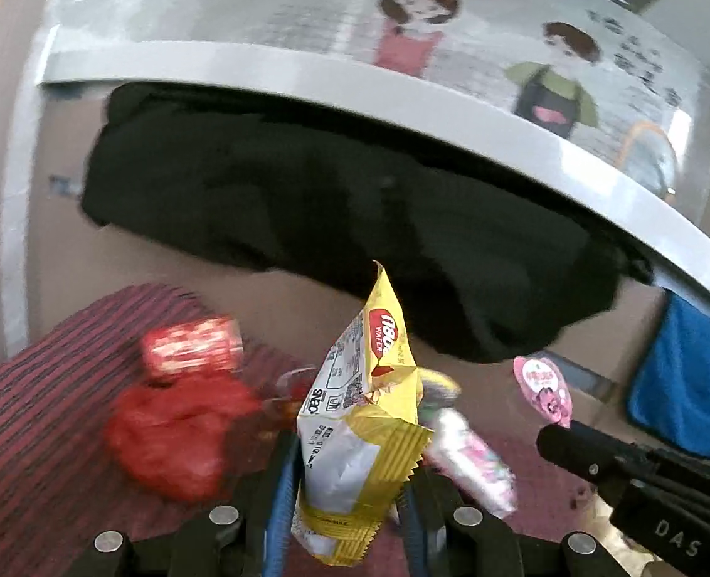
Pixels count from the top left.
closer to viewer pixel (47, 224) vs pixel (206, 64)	pixel (206, 64)
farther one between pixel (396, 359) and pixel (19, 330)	pixel (19, 330)
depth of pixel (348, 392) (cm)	9.7
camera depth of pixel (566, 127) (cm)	79.3
